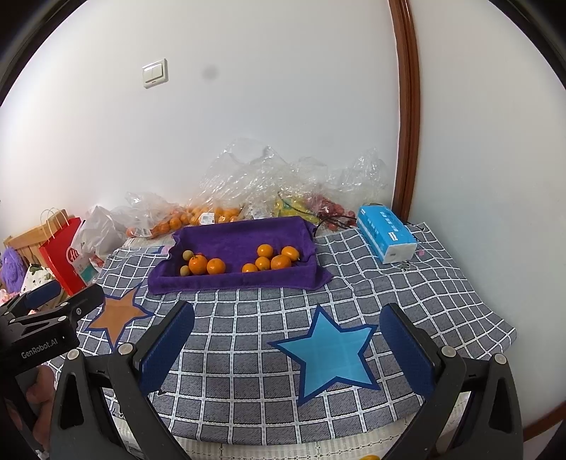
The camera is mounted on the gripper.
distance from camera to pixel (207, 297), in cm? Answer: 39.9
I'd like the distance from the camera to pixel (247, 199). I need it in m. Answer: 0.625
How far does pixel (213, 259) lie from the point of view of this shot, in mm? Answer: 446
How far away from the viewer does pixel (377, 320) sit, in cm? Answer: 32.4
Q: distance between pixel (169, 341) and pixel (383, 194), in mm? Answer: 793
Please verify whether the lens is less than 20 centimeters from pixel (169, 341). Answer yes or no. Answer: yes
